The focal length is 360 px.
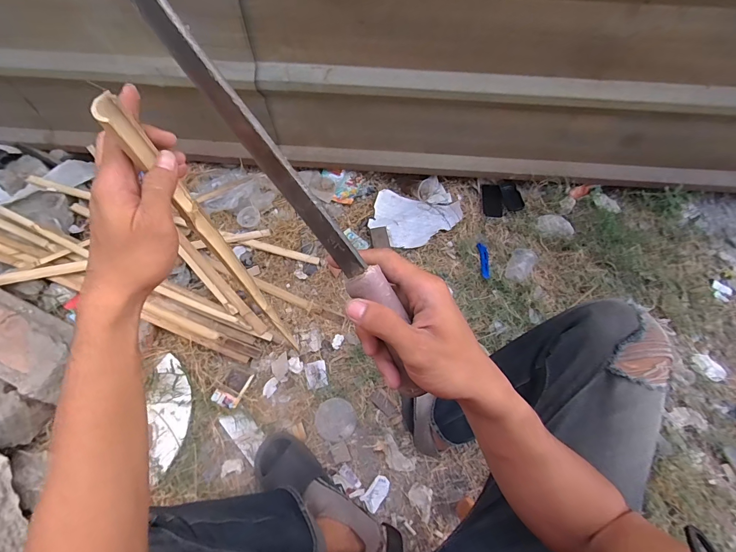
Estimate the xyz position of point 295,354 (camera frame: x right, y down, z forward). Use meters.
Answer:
(-0.182, 0.198, 0.899)

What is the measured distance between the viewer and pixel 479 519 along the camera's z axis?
18.60 inches

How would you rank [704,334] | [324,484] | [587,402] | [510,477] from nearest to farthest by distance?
[510,477], [587,402], [324,484], [704,334]

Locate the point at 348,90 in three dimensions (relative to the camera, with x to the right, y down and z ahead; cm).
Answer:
(-5.0, -48.7, 93.3)

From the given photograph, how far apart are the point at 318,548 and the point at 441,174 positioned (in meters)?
1.02

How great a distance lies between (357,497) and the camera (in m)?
0.78

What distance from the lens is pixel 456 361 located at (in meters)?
0.26

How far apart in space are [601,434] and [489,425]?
0.732ft

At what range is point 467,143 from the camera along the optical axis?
3.680ft

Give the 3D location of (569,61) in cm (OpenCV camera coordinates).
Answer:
(49.1, -52.2, 86.4)

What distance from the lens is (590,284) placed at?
0.98 metres

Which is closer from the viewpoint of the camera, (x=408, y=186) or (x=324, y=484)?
(x=324, y=484)

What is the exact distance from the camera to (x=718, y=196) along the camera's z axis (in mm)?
1197

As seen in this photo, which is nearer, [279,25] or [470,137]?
[279,25]

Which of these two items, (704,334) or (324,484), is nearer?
(324,484)

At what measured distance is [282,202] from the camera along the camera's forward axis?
1124 mm

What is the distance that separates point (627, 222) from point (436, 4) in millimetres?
860

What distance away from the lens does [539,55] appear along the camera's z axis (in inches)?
33.41

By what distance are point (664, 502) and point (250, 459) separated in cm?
89.5

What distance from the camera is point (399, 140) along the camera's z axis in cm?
110.0

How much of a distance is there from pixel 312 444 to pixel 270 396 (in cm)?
15.2

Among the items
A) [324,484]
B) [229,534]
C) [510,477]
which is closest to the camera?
[510,477]

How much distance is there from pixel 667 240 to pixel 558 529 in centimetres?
111.4
